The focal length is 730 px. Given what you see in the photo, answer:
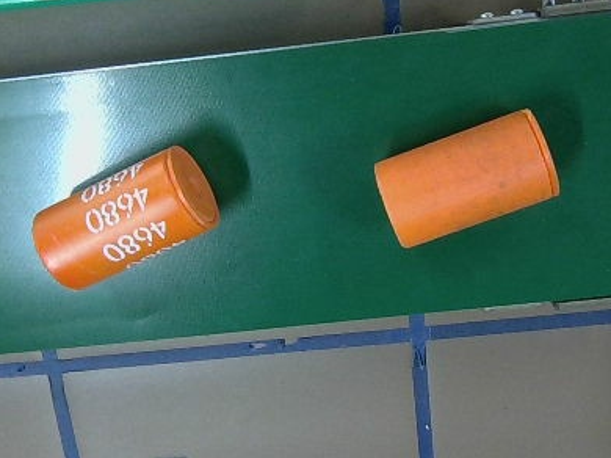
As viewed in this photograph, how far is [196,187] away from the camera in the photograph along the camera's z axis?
1.226 feet

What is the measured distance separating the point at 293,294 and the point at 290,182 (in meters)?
0.062

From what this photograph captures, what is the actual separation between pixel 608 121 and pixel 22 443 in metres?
0.435

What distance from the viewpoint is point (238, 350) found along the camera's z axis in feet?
1.604

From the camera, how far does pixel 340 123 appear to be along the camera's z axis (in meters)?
0.375

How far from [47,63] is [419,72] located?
22.9 centimetres

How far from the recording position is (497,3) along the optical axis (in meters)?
0.416

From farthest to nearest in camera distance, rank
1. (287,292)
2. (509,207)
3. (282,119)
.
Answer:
(287,292)
(282,119)
(509,207)

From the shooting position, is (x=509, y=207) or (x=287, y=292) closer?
(x=509, y=207)

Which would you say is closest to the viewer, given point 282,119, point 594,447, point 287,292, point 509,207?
point 509,207

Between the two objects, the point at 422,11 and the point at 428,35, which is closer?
the point at 428,35

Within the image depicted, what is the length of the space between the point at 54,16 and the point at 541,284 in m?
0.321

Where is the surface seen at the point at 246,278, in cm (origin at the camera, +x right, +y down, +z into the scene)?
(-3.2, 2.7, 40.2)

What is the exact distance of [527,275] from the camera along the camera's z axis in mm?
387

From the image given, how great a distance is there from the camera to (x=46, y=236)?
14.73 inches

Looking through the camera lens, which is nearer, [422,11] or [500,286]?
[500,286]

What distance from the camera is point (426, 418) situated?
19.41 inches

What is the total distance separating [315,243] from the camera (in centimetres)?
39.3

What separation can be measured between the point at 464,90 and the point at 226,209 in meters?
0.140

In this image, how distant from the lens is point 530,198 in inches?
13.79

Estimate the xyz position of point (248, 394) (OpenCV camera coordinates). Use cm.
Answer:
(-3.8, 11.1, 49.8)

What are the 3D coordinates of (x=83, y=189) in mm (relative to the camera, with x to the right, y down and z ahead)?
(-113, -21, 382)

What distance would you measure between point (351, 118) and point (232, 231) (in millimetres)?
88
